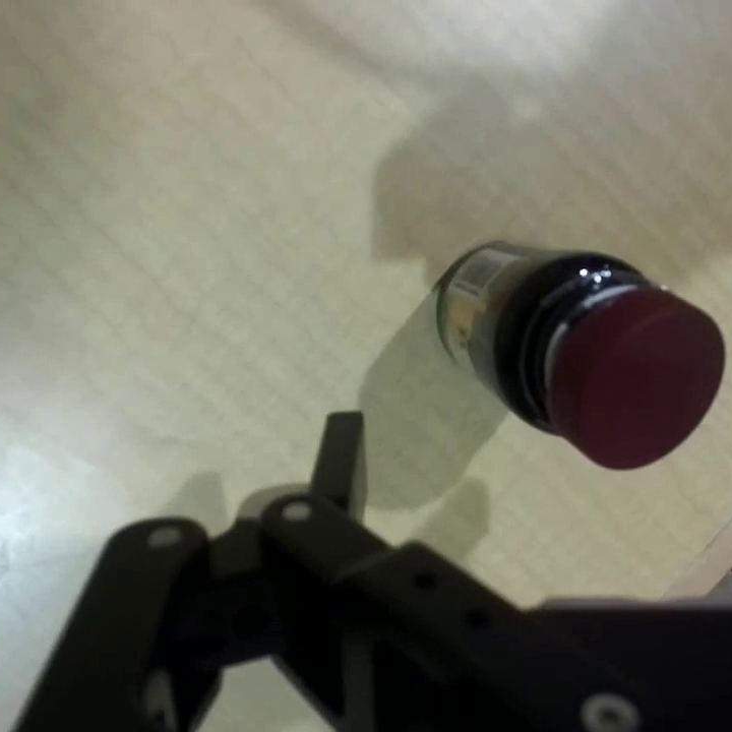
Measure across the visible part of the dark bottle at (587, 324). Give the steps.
Physical size ≈ 4.4 cm
Endpoints: (526, 421), (625, 264)
Size in pixels = √((625 − 526)² + (421 − 264)²) = 186 px
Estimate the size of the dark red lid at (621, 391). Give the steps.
Physical size ≈ 3.8 cm
Endpoints: (576, 446), (693, 306)
Size in pixels = √((693 − 576)² + (446 − 306)²) = 182 px
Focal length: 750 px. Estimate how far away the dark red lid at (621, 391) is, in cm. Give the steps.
Distance = focal length × physical size ÷ size in pixels = 750 × 3.8 ÷ 182 = 15.7 cm
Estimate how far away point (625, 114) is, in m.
0.240
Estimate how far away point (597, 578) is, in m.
0.277
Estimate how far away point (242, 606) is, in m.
0.113
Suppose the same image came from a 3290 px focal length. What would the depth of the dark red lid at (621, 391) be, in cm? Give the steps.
Distance = focal length × physical size ÷ size in pixels = 3290 × 3.8 ÷ 182 = 68.7 cm
